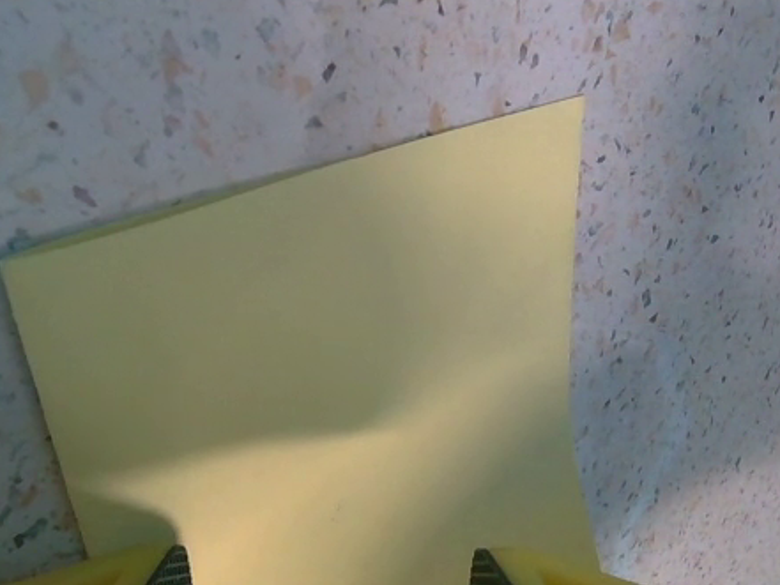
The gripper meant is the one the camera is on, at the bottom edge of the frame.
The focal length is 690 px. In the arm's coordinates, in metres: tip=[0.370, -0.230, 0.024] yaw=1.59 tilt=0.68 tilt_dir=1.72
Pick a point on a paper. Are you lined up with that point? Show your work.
Paper: pixel (303, 375)
Going straight down, the gripper lands at: (274, 529)
Error right in the image: about 0.005 m
Error up in the image: about 0.024 m
Image right, in the arm's axes = (cos(yaw), sin(yaw)) = (cos(1.59), sin(1.59)) = (-0.019, 1.000)
Image up, in the arm's axes = (-sin(yaw), cos(yaw)) = (-1.000, -0.019)
Move = error right * image right + error up * image up = 0.005 * (-0.019, 1.000) + 0.024 * (-1.000, -0.019) = (-0.024, 0.005) m
New position = tip + move = (0.370, -0.230) + (-0.024, 0.005) = (0.346, -0.225) m
Length of the move = sqrt((-0.024)^2 + 0.005^2) = 0.025 m
Lined up (within 0.02 m)? 0.025 >= 0.02, so no
